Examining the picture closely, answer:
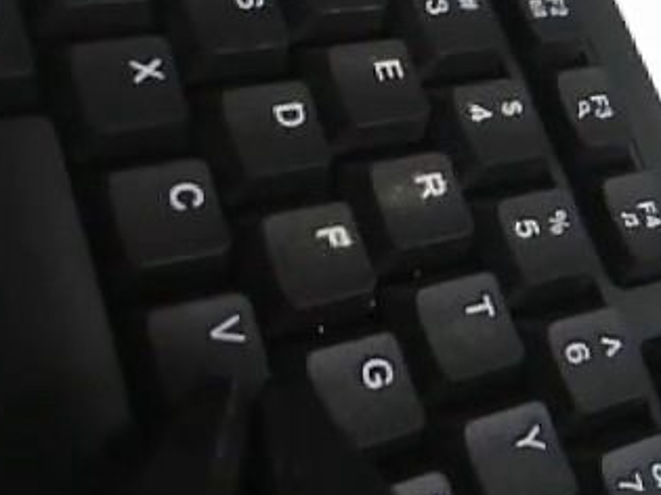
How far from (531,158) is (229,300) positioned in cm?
5.7

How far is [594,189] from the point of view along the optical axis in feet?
0.543

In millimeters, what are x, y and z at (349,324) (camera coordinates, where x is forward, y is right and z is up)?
(141, 2, -10)

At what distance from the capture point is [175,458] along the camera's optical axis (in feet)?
0.307

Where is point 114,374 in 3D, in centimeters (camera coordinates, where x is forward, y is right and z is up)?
(12.2, -2.6, -1.5)

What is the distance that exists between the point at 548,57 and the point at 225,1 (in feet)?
0.188

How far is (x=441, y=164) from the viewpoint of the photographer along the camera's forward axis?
6.05 inches

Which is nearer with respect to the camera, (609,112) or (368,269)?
(368,269)

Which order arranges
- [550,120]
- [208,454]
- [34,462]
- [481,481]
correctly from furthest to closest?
[550,120] → [481,481] → [34,462] → [208,454]

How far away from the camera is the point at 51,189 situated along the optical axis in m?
0.126

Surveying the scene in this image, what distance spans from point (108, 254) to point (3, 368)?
0.019m

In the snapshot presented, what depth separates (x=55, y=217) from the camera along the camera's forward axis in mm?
125

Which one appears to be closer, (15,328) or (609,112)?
(15,328)

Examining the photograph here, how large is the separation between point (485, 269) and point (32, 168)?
6.7 centimetres

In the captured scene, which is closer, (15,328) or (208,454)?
(208,454)

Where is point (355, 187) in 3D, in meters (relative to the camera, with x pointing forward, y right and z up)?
(0.147, 0.004, 0.009)

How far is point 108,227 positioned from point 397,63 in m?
0.054

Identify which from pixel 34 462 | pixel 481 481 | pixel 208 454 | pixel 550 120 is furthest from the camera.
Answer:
pixel 550 120

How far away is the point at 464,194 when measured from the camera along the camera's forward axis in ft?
0.519

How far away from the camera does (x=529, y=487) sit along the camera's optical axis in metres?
0.141

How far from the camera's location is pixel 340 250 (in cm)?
14.1

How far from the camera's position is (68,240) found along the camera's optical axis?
0.125m
